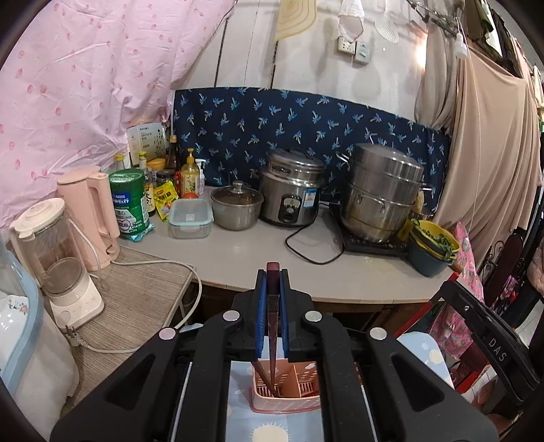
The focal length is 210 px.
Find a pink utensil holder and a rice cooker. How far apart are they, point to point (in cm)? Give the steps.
Pink utensil holder: pixel (297, 384), depth ≈ 22.6 cm
Rice cooker: pixel (291, 178), depth ≈ 69.3 cm
Offset in the image plane ≈ 37.3 cm
Depth offset = 69.3 - 22.6 = 46.7 cm
Distance = sqrt(offset in the image plane^2 + depth offset^2) = sqrt(37.3^2 + 46.7^2) = 59.8 cm
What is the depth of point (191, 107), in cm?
84.5
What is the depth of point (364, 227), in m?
0.674
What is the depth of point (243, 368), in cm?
33.8
